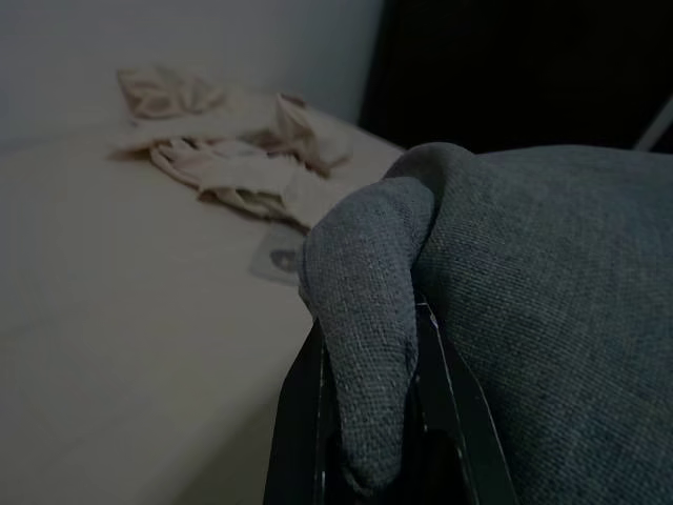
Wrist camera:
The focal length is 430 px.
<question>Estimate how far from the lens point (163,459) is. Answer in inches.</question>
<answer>About 14.2 in</answer>
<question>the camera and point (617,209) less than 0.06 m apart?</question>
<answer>No</answer>
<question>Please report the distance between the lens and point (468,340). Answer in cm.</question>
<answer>About 8.4 cm</answer>
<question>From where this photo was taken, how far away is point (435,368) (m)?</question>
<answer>About 0.072 m</answer>
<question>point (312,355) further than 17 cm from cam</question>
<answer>No</answer>
